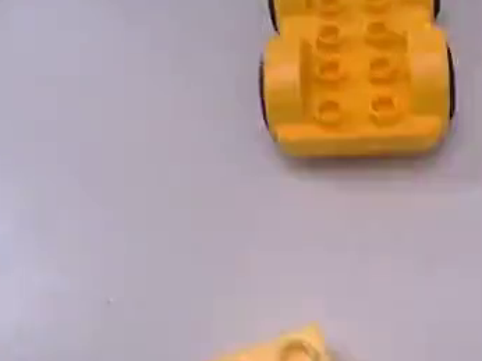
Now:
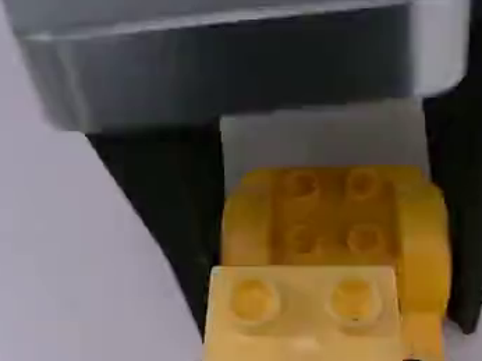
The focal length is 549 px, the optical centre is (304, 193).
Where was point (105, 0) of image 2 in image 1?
out of view
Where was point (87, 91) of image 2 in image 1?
out of view
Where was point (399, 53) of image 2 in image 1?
out of view
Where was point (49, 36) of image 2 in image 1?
out of view
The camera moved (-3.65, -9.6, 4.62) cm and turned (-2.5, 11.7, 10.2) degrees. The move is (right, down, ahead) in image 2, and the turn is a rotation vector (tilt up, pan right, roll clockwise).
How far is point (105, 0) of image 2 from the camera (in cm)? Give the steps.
Match in image 1: out of view, so can't triangulate
Estimated depth ≈ 6.0 cm
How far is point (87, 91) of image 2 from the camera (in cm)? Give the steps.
Match in image 1: out of view, so can't triangulate
Estimated depth ≈ 6.5 cm
